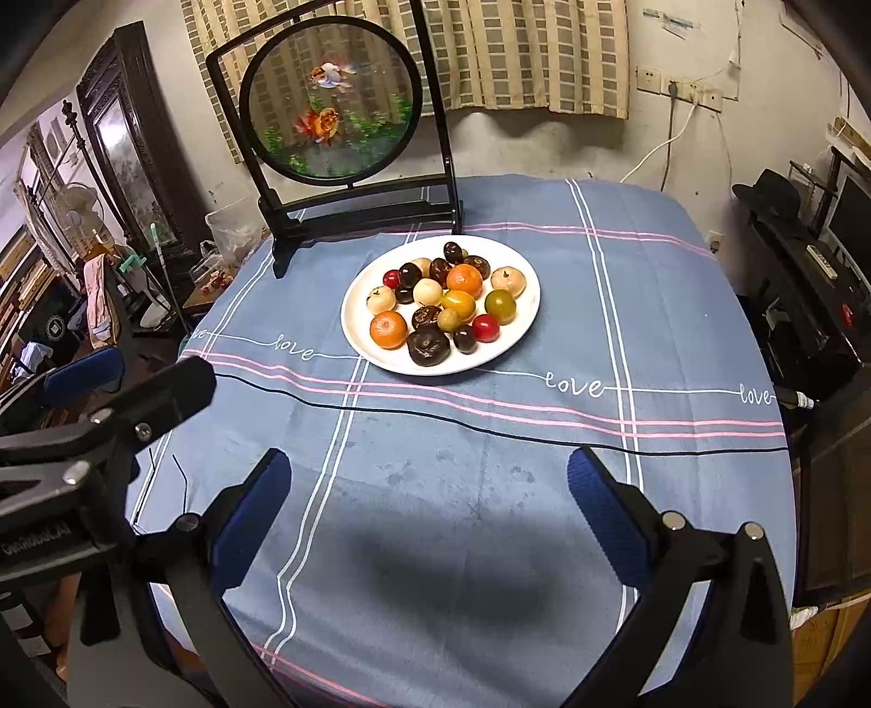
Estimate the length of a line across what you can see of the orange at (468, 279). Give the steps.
Real size ≈ 4.5 cm
Edge pixels: (448, 273), (482, 284)
Size in pixels = √((482 − 448)² + (284 − 273)²) = 36 px
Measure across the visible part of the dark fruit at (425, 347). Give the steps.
Real size ≈ 4.7 cm
Edge pixels: (409, 356), (447, 337)
Size in pixels = √((447 − 409)² + (356 − 337)²) = 42 px
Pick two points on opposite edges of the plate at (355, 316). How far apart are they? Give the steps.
Real size ≈ 25.5 cm
Edge pixels: (341, 326), (539, 284)
Size in pixels = √((539 − 341)² + (326 − 284)²) = 202 px
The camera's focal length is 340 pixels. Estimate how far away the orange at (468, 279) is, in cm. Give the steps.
Depth = focal length × real size / size in pixels = 340 × 4.5 / 36 = 42.5 cm
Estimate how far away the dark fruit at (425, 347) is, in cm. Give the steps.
Depth = focal length × real size / size in pixels = 340 × 4.7 / 42 = 38.0 cm
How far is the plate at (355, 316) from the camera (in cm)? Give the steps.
Depth = focal length × real size / size in pixels = 340 × 25.5 / 202 = 42.9 cm
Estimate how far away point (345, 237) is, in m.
0.606
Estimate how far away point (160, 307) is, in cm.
172.5
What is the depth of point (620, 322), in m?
0.366
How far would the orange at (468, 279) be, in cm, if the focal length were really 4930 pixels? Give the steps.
Depth = focal length × real size / size in pixels = 4930 × 4.5 / 36 = 616.2 cm
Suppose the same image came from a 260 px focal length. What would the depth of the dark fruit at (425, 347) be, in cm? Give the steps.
Depth = focal length × real size / size in pixels = 260 × 4.7 / 42 = 29.1 cm
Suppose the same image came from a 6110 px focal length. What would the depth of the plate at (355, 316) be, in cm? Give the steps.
Depth = focal length × real size / size in pixels = 6110 × 25.5 / 202 = 771.3 cm
